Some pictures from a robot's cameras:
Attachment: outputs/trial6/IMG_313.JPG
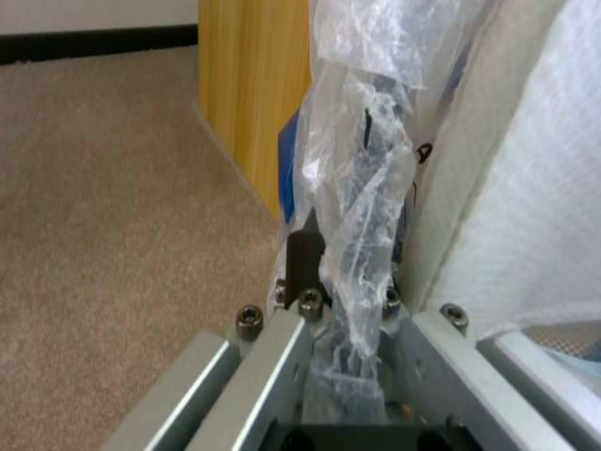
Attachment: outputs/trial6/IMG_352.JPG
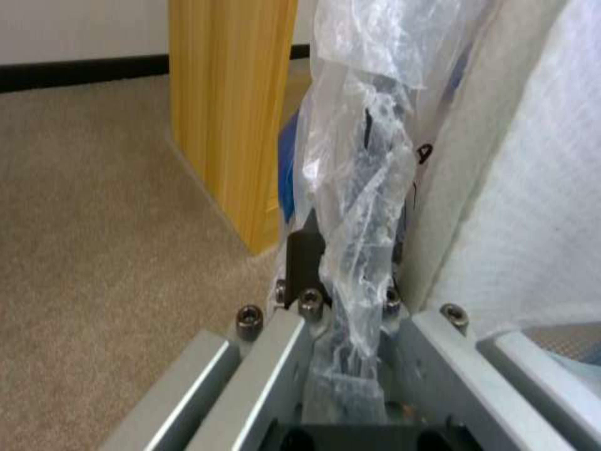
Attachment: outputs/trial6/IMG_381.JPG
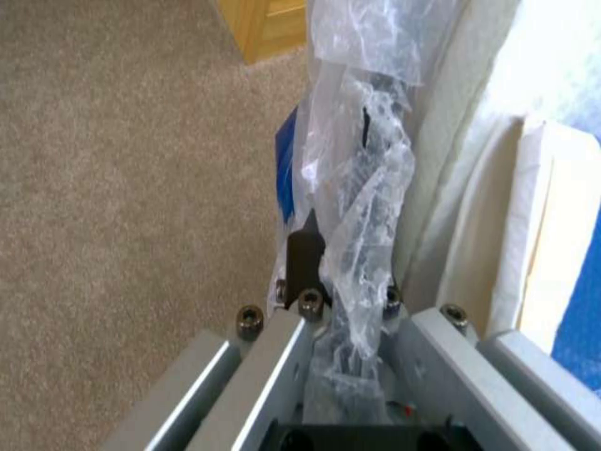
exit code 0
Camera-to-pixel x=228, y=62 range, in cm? The depth is 58.9 cm.
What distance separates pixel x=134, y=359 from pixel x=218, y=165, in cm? Roughly 26.2 cm.
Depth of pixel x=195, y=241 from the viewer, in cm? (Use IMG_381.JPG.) Estimated at 47.7 cm.
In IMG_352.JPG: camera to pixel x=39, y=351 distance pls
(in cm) Around 45.6 cm.
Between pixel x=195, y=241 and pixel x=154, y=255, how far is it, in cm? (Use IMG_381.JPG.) Around 6.1 cm.
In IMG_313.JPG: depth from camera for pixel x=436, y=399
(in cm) Somewhere near 7.8 cm.
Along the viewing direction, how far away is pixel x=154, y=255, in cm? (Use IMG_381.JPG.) The depth is 44.5 cm.
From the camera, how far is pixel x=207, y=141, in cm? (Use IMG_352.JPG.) Maybe 66.2 cm.
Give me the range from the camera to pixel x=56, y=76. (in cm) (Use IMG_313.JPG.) About 72.6 cm.
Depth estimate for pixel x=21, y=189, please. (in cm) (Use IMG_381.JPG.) Roughly 40.4 cm.
